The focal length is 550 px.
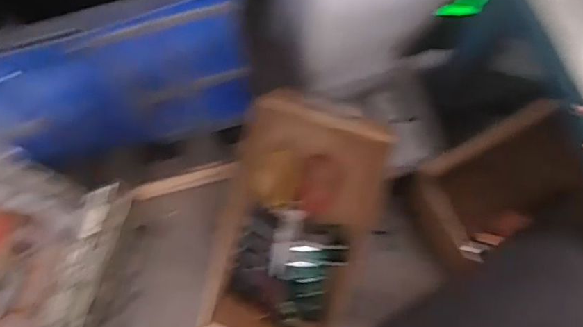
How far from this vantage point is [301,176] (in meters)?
0.92

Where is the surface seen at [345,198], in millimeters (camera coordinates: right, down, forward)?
(89, 57, 910)

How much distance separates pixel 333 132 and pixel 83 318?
0.45 m

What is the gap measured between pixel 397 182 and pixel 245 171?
0.24 metres

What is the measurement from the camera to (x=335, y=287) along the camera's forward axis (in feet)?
3.04

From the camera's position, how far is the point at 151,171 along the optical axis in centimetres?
96.8

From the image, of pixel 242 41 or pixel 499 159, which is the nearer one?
pixel 242 41

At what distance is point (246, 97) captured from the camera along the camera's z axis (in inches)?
36.38

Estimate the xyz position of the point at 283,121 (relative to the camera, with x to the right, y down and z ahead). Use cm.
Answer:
(-1.2, -6.7, 87.4)

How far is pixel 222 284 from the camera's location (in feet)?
3.02

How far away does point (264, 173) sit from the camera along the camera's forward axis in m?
0.91

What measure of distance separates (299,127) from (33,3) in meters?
0.41

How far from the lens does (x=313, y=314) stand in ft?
3.15

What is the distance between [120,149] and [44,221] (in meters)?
0.16

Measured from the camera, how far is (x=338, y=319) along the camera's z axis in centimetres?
91.3

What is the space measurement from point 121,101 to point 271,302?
420 mm

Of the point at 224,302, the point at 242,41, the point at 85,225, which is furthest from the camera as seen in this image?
the point at 224,302

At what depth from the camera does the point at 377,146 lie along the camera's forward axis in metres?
0.87

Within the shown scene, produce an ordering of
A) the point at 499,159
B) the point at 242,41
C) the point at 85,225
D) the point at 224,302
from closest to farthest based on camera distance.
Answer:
the point at 85,225
the point at 242,41
the point at 224,302
the point at 499,159

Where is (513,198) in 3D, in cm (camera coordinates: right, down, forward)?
(47.1, 7.5, 118.2)

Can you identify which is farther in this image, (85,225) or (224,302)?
(224,302)

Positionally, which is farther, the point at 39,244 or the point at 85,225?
the point at 39,244

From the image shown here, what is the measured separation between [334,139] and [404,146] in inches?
5.79
